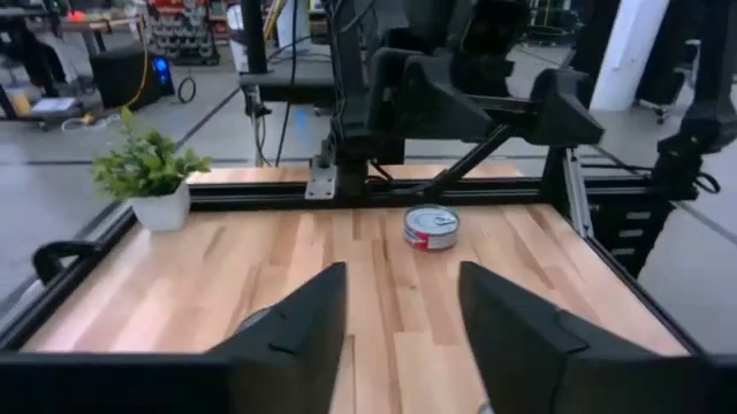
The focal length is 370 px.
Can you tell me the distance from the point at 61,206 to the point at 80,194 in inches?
5.56

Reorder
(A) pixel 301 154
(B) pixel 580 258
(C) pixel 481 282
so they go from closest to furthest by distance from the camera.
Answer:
(C) pixel 481 282 → (B) pixel 580 258 → (A) pixel 301 154

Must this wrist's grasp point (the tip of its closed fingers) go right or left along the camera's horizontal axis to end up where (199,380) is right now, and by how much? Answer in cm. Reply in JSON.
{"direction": "left", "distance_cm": 2.6}

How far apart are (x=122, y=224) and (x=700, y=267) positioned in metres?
2.353

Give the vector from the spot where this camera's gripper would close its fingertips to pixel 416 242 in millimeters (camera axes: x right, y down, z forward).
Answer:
(56, 27, 444)

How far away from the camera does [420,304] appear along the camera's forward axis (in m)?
0.463

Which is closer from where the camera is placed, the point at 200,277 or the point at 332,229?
the point at 200,277

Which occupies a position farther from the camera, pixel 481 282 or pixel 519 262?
pixel 519 262

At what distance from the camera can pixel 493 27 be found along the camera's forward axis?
287 mm

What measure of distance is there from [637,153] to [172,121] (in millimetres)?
4107

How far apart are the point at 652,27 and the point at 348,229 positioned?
3.948 meters

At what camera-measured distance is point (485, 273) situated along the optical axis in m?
0.096

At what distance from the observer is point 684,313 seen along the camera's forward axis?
5.045ft

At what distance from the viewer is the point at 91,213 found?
2.238 m

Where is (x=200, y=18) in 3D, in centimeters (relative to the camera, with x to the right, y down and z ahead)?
(-217.2, -244.2, 469.8)

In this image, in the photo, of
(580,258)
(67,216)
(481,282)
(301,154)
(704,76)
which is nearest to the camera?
(481,282)

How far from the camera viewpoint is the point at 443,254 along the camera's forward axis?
54.9 centimetres

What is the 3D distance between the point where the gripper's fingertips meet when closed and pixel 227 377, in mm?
78

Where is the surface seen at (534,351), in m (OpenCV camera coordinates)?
(0.029, 0.025, 0.067)

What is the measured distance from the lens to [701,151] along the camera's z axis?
0.632m

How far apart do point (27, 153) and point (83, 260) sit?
139.37 inches

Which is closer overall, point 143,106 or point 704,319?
point 704,319

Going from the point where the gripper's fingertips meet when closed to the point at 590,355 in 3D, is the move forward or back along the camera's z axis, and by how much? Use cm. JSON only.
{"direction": "back", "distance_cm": 5.3}

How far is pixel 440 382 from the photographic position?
1.210ft

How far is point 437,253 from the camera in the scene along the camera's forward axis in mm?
549

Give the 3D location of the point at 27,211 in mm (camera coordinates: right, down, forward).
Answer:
(-2104, 2, 2251)

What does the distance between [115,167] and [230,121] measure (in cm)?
337.5
